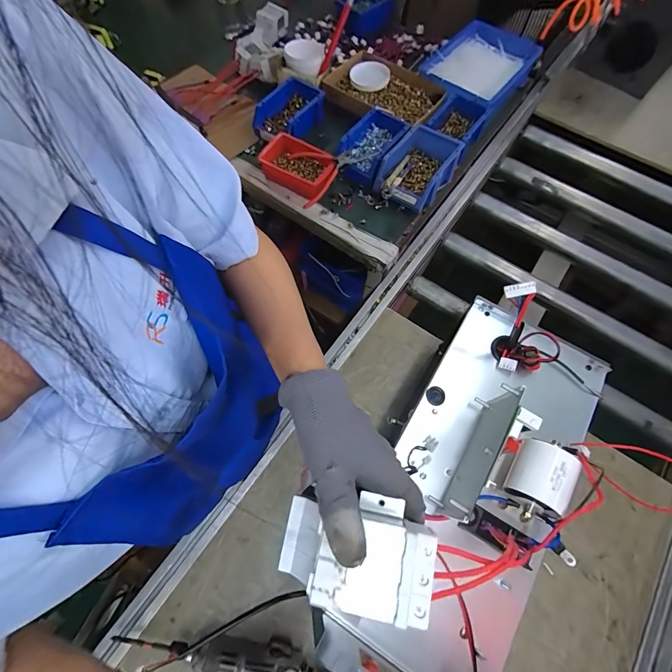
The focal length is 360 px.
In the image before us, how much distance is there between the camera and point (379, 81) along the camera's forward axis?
2.927 ft

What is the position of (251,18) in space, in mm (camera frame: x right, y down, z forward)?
(-261, -990, 1140)

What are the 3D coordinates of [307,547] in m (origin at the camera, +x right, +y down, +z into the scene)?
(-0.020, 0.155, 0.263)

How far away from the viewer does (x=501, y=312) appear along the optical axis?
1.664 feet

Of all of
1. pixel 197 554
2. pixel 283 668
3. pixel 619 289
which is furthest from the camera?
pixel 619 289

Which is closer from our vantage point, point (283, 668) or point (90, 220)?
point (90, 220)

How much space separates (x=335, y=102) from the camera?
2.858 feet

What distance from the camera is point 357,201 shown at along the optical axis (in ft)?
2.661

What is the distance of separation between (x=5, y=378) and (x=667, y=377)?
0.988 meters

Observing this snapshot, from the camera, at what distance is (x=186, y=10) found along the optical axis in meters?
1.389

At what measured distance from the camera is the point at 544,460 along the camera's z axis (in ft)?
1.241

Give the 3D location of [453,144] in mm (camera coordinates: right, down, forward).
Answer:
(256, -415, 782)

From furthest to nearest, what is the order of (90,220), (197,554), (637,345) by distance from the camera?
1. (637,345)
2. (197,554)
3. (90,220)

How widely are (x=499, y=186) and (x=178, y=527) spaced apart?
50.59 inches

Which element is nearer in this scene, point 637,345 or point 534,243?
point 637,345

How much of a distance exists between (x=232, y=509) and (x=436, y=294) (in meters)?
0.562

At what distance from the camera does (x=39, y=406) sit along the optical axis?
0.620ft

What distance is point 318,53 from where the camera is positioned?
2.831 ft

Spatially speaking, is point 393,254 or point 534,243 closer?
point 393,254

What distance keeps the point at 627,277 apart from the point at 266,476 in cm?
86.8

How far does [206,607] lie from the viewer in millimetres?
527

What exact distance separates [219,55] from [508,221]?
1.358m

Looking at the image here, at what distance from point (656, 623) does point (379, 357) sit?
58.2cm
